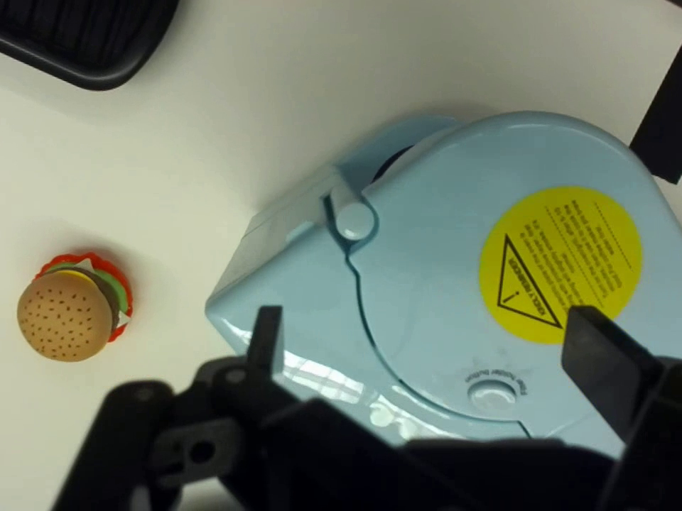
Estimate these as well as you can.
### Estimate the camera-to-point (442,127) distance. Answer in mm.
367 mm

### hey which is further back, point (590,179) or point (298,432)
point (590,179)

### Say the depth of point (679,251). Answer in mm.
215 mm

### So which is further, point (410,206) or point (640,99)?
point (640,99)

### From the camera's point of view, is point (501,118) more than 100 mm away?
yes

